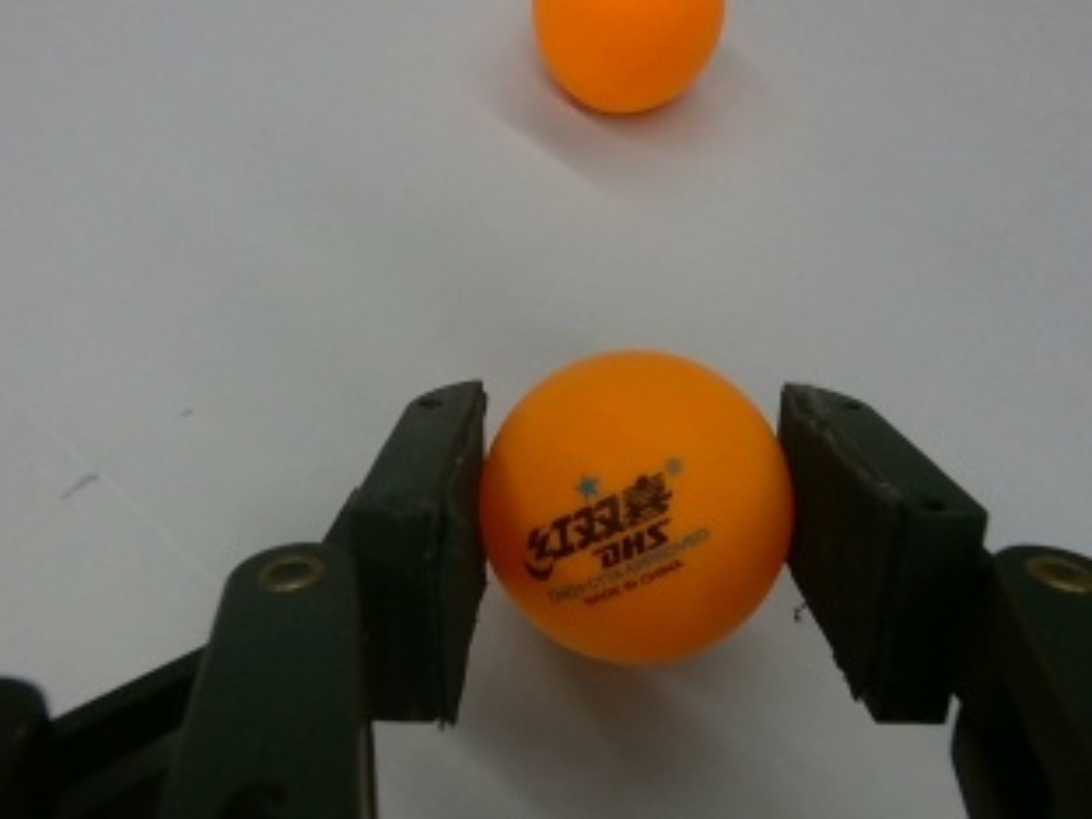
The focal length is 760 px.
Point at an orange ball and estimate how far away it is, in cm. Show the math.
Location: (624, 29)
Edges: (540, 47), (715, 47)
Size in the image = 715 - 540 = 175 px
Physical size ≈ 3.6 cm
Depth = focal length · physical size / size in the image = 760 · 3.6 / 175 = 15.6 cm
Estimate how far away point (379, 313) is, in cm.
14.3
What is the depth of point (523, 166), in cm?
16.2
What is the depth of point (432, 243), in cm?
15.1
